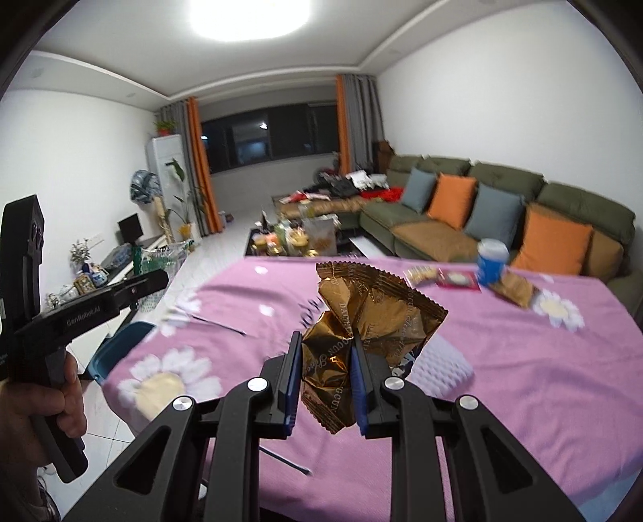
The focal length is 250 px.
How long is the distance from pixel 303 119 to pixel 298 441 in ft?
17.387

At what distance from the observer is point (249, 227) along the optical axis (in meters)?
3.818

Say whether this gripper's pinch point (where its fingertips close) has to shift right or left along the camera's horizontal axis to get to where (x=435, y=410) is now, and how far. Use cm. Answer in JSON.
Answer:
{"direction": "right", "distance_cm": 3.4}

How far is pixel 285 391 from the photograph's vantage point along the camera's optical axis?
7.4 cm

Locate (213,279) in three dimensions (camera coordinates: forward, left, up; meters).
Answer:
(0.501, 0.241, -0.003)

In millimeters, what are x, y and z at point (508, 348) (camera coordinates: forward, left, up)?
(250, -243, -93)

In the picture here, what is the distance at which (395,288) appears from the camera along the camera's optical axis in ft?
0.457

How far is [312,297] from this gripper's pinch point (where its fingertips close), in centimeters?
28.9

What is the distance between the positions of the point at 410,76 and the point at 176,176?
352.0 centimetres

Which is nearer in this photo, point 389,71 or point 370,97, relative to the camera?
point 389,71

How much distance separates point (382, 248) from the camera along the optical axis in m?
2.241

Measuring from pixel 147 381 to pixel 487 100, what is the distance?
2557mm

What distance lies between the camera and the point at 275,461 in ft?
0.574

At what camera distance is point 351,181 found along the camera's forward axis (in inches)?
116.08

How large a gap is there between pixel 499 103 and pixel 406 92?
1.685 metres

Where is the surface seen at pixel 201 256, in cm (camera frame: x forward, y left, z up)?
(294.3, 160.8, 28.1)

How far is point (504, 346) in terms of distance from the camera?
0.254 m

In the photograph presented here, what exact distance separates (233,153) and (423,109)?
3.651 meters

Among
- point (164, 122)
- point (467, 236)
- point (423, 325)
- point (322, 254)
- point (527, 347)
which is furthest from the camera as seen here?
point (164, 122)

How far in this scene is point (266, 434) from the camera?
6.3cm

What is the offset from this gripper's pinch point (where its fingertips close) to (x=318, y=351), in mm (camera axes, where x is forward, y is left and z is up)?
(-18, 4, 2)

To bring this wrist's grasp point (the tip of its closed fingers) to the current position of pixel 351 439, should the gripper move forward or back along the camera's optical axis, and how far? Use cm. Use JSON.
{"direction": "forward", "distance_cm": 6.3}

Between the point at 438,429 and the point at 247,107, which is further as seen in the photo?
the point at 247,107

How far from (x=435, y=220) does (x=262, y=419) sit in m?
2.057

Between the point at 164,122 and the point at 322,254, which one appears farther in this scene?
the point at 164,122

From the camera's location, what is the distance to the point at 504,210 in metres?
1.173

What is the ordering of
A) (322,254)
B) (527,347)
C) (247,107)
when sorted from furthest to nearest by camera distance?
(247,107) > (322,254) > (527,347)
